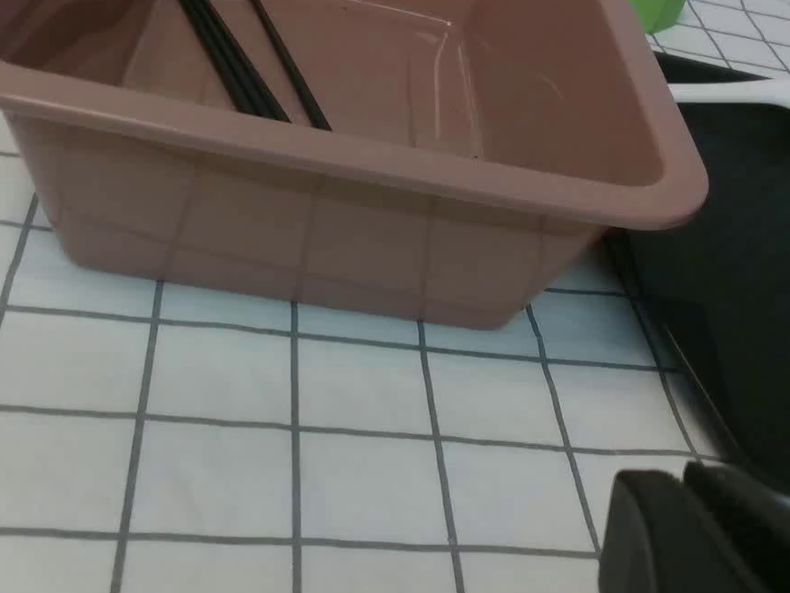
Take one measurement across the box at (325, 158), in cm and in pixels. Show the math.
Actual size ≈ 20.4 cm
Edge pixels: (24, 158), (700, 158)
Apparent size = 700 - 24 = 676 px
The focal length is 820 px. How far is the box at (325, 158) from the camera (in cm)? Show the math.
Distance = focal length × actual size / apparent size = 820 × 20.4 / 676 = 24.7 cm
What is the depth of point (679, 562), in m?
0.092
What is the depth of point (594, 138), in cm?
30.1
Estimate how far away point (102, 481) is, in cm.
23.5
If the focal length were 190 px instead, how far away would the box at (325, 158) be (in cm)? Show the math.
Distance = focal length × actual size / apparent size = 190 × 20.4 / 676 = 5.7 cm
